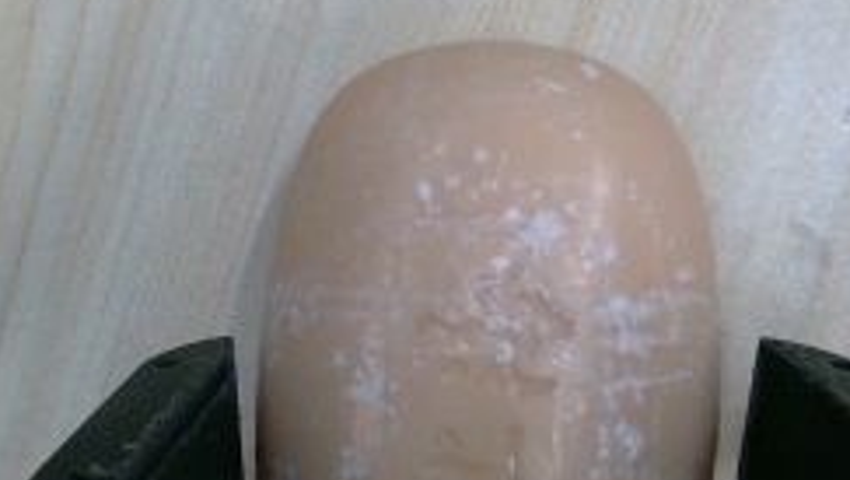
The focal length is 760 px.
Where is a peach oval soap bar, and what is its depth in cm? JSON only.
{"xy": [491, 394], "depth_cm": 7.4}
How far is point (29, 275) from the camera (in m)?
0.116
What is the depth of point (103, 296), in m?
0.116
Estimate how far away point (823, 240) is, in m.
0.113
